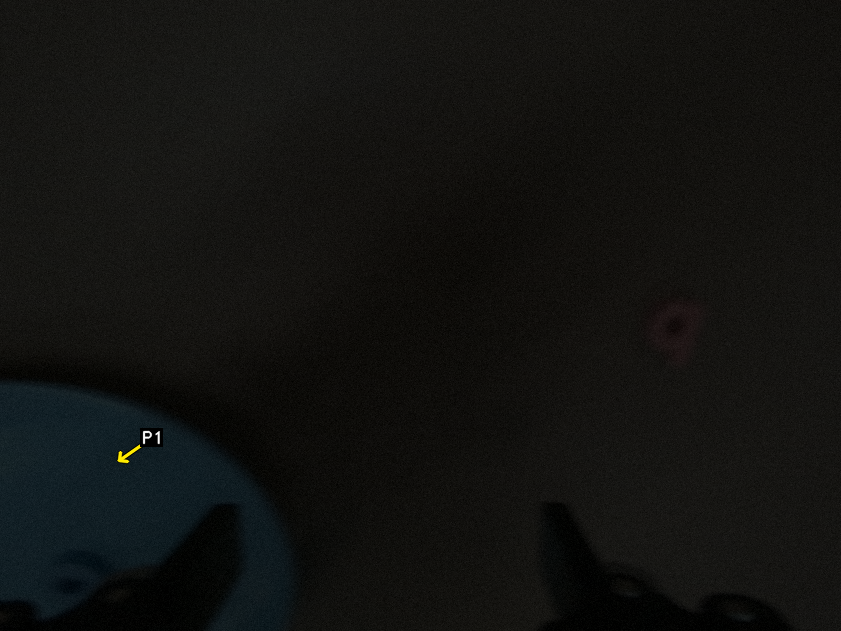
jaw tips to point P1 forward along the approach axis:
5 cm
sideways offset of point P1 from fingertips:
12 cm left
